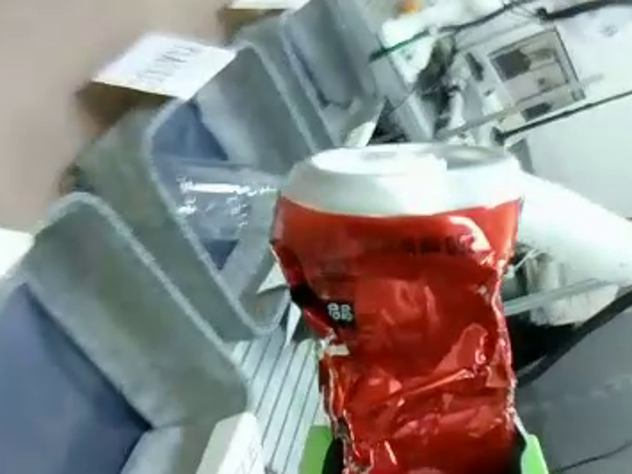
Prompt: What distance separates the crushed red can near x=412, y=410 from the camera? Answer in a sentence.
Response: It's about 12.8 cm away.

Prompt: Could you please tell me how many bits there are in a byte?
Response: Eight bits.

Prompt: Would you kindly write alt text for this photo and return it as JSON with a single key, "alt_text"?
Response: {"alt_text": "A dented red drink can held close to the camera, with a row of grey bins and cluttered equipment blurred behind it."}

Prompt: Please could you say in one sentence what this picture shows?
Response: The picture shows a squashed red can close to the camera, above a row of grey bins in a cluttered workspace.

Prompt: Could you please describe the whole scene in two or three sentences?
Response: A crumpled red can with a silver end is held up close to the camera, with bits of bright green visible at the bottom edge near it. Behind it, several grey bins with bluish insides stand in a row, and one of them seems to hold a clear plastic item. The background is tilted and blurry, with a beige area at the upper left and a clutter of cables and pale equipment at the upper right.

